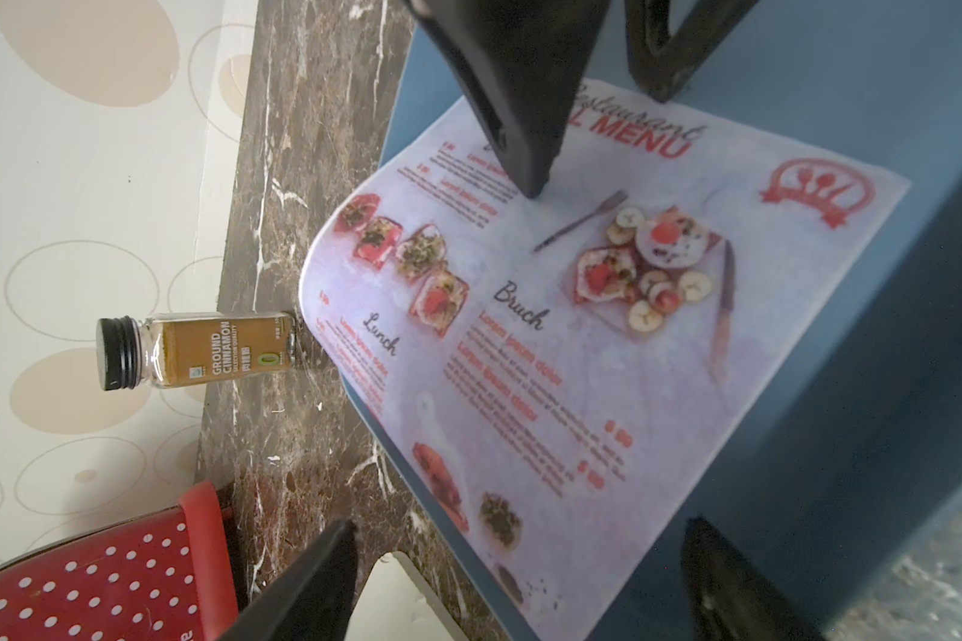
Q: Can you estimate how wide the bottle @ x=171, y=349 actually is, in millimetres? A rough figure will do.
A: Around 43 mm across.
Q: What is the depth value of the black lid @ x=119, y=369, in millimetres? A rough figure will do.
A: It's roughly 243 mm from the lens.
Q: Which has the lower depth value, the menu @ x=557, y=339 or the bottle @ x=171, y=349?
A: I'd say the menu.
